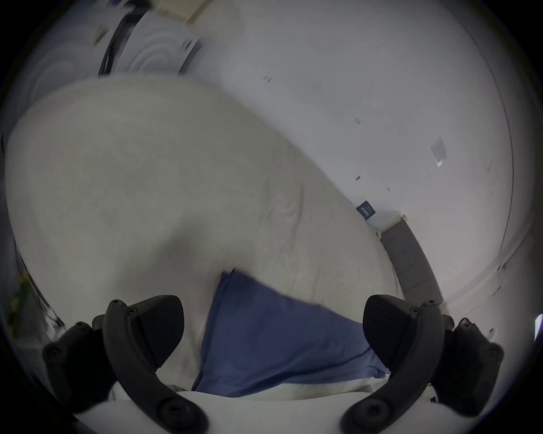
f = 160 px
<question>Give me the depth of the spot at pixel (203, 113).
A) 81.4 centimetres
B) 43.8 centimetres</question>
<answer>B)</answer>
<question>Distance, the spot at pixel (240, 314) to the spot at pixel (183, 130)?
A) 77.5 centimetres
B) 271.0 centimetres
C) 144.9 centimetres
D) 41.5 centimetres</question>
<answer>D)</answer>
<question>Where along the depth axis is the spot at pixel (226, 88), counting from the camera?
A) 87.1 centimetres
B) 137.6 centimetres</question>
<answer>A)</answer>
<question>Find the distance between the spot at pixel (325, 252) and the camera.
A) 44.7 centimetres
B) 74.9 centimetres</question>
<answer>A)</answer>
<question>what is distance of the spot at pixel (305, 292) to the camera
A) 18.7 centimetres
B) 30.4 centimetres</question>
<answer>B)</answer>
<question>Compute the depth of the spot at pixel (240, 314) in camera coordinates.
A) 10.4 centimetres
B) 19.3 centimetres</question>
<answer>B)</answer>
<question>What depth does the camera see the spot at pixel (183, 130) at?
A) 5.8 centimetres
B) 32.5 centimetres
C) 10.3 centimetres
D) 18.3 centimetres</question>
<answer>B)</answer>
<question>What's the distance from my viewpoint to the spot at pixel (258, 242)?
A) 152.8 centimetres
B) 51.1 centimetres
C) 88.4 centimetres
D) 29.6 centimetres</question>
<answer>D)</answer>
